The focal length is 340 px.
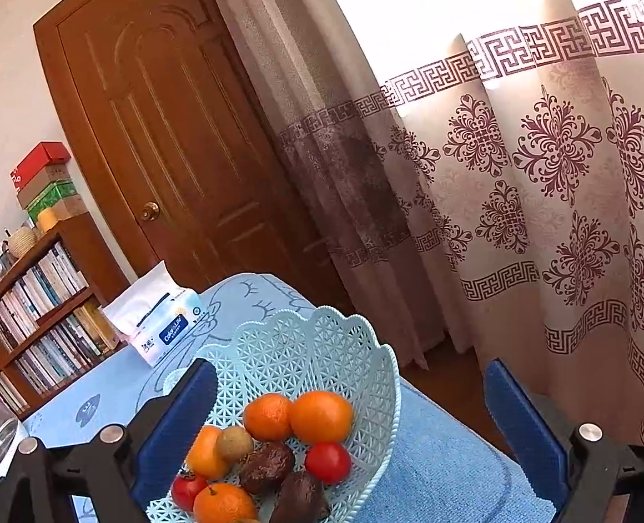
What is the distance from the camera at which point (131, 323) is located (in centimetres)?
44.7

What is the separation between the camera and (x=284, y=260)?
54.78 inches

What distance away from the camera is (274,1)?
71.6 cm

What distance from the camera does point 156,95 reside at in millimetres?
1119

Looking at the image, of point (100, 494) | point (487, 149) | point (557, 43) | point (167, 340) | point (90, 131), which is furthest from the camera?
point (90, 131)

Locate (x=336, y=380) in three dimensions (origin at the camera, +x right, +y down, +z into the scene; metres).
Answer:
(0.010, 0.086, 0.238)

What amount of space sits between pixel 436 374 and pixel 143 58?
5.281 feet

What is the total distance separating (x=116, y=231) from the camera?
1.233 meters

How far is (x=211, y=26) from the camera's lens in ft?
3.522

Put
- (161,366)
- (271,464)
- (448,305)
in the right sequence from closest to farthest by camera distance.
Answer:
1. (271,464)
2. (161,366)
3. (448,305)

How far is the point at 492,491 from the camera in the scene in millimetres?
126

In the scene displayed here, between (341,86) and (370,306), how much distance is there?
26.29 inches

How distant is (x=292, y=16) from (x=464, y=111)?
56.7 cm

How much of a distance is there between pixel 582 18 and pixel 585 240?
11.25 inches

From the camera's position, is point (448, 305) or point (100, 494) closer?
point (100, 494)

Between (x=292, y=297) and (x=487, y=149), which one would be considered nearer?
(x=292, y=297)

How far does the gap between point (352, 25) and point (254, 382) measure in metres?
0.651

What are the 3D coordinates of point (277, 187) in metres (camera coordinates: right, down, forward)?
(-0.175, -0.288, 1.315)

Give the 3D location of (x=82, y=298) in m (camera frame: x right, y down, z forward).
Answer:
(-0.912, 0.135, 1.058)

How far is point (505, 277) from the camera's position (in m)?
0.595

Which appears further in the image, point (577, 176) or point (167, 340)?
point (167, 340)

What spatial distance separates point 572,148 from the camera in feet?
1.019

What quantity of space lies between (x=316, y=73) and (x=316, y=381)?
2.609 feet
